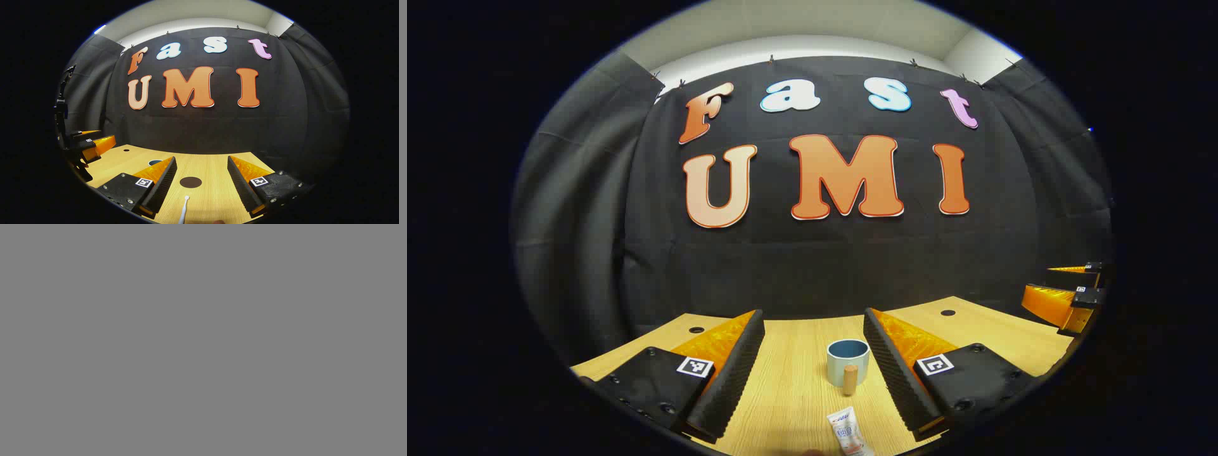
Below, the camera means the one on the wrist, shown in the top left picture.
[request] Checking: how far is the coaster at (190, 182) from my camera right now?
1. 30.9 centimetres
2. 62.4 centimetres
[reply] 1. 30.9 centimetres
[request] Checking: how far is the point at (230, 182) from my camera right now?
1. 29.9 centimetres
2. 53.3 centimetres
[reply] 1. 29.9 centimetres
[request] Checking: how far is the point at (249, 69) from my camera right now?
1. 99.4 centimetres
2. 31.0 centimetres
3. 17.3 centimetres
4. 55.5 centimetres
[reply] 4. 55.5 centimetres
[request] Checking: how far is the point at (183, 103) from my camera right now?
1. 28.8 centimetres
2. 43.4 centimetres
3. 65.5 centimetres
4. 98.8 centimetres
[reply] 3. 65.5 centimetres
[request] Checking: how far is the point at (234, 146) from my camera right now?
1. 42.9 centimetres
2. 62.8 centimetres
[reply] 2. 62.8 centimetres
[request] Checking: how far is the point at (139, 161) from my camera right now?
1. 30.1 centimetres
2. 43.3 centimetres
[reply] 2. 43.3 centimetres
